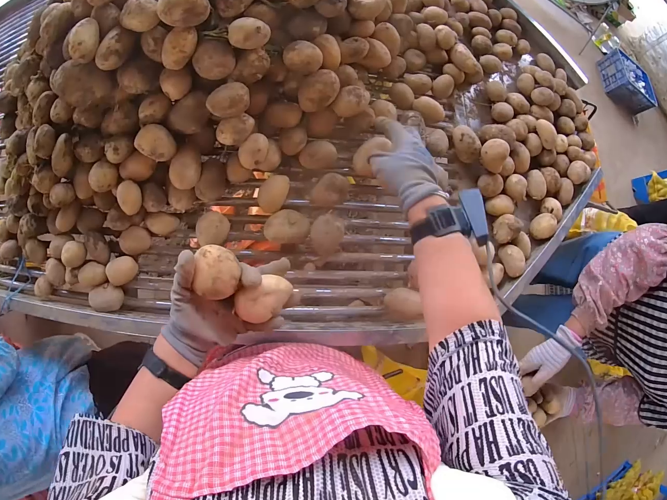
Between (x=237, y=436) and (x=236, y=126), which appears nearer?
(x=237, y=436)

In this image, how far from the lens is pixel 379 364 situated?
0.996m

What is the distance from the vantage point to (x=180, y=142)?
1.384 feet

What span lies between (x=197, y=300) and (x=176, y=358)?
83mm

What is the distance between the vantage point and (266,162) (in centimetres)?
46.9

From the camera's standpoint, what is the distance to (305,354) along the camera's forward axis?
1.321ft

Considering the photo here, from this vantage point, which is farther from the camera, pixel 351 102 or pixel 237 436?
pixel 351 102

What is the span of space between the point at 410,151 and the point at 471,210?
0.364 feet

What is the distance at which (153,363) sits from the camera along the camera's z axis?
32.1 centimetres

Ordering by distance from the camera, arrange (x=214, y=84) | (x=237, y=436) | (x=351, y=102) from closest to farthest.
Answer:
1. (x=237, y=436)
2. (x=214, y=84)
3. (x=351, y=102)

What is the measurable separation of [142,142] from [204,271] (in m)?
0.220

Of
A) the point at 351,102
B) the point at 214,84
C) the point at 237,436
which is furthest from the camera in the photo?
the point at 351,102

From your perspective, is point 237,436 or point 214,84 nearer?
point 237,436

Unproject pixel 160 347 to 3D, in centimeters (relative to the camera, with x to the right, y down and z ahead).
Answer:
(-21.3, 12.1, 33.7)

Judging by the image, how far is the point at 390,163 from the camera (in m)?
0.396

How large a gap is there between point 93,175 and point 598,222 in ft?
5.580

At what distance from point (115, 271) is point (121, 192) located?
13.7 cm

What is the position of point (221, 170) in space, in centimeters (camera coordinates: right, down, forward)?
(-17.7, -12.5, 46.7)

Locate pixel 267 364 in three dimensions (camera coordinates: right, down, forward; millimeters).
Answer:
(-72, 124, 322)

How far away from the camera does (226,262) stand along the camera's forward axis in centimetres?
32.8

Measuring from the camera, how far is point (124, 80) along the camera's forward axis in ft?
1.038

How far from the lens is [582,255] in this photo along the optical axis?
69.8cm

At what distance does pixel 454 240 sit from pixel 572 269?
0.688 meters
